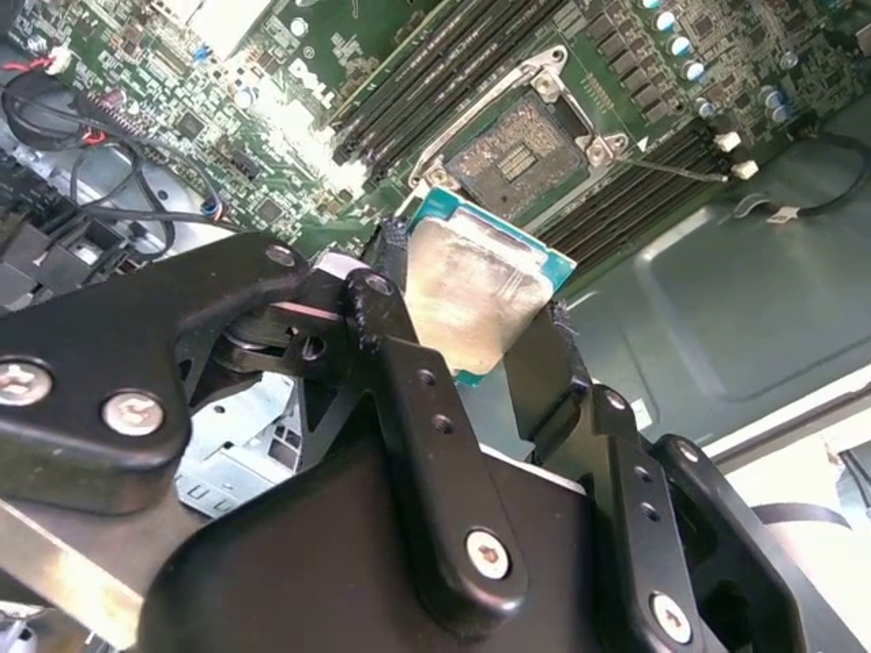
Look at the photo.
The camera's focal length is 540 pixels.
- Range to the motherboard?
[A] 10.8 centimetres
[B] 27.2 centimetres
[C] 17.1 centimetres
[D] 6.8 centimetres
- B
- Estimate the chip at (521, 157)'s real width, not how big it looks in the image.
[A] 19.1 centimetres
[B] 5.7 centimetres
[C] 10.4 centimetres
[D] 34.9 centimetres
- B
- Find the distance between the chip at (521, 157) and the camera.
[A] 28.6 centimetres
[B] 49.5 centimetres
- A
